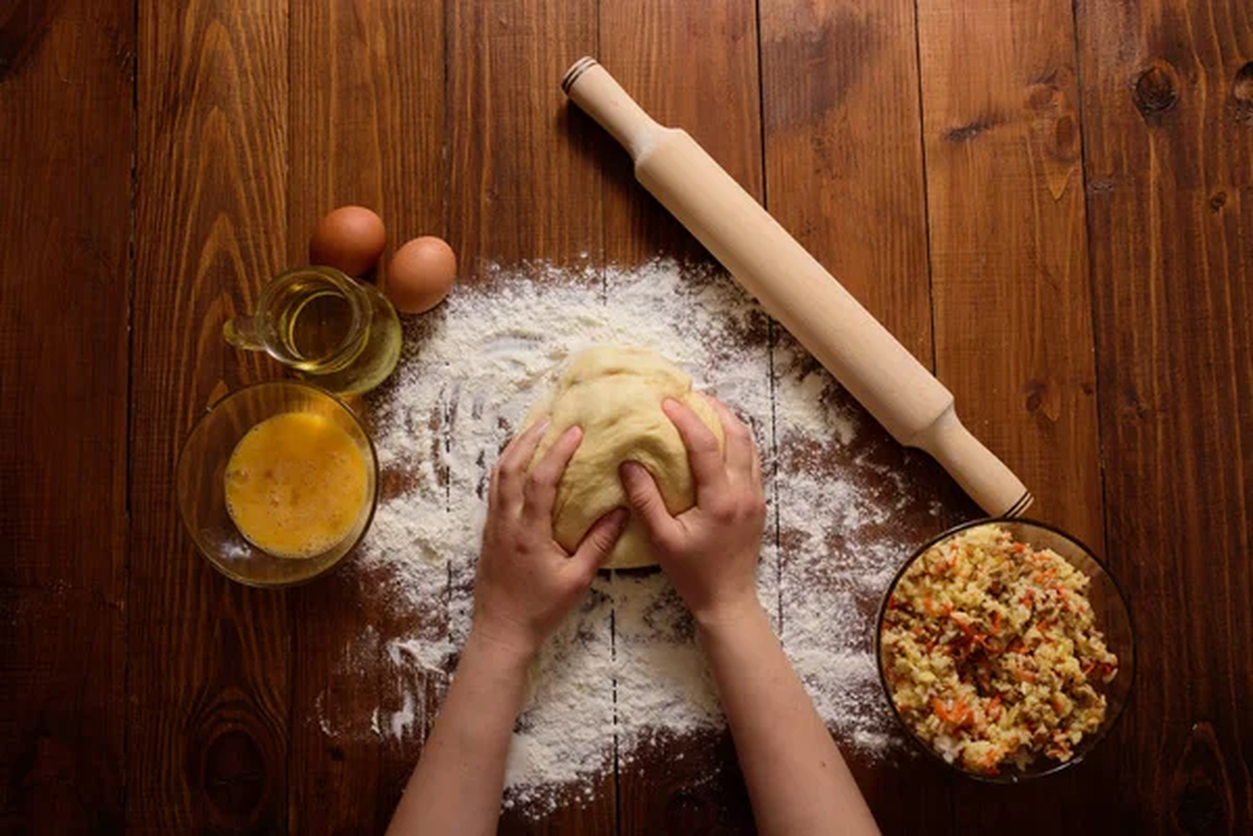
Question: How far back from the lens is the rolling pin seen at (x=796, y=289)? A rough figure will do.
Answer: 36 inches

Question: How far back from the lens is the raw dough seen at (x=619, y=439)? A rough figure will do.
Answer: 34 inches

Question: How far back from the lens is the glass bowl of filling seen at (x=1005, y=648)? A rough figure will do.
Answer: 34 inches

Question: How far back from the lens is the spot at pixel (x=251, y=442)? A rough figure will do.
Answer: 36 inches

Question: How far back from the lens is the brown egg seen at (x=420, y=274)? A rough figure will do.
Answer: 36 inches

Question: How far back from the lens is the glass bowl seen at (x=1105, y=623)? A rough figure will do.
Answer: 35 inches

